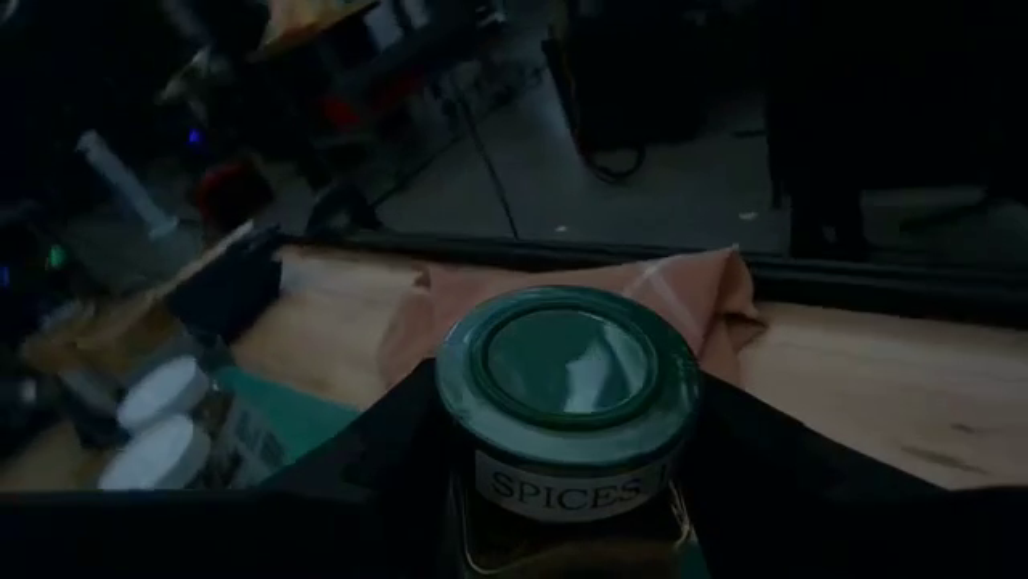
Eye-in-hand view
I'm curious, is the green-lidded jar @ (x=569, y=372) narrower than 2 cm? Reply YES or NO.

NO

Moving the green-lidded jar @ (x=569, y=372) horizontally to reach the lid @ (x=169, y=391): right or left?

left

If the robot picked up the green-lidded jar @ (x=569, y=372) and set it down at the lid @ (x=169, y=391), would the object move farther from the camera or closer to the camera?

farther

